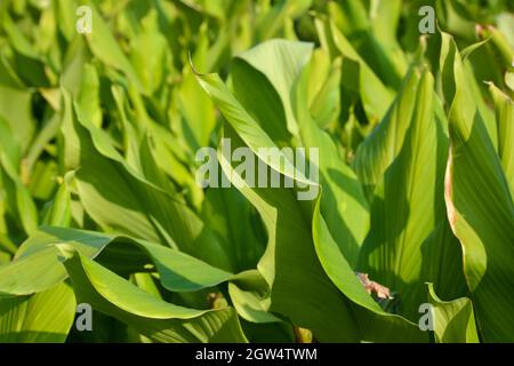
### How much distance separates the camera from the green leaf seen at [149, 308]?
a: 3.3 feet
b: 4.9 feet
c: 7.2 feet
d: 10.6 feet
b: 4.9 feet

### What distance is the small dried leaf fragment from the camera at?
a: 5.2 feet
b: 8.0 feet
a: 5.2 feet

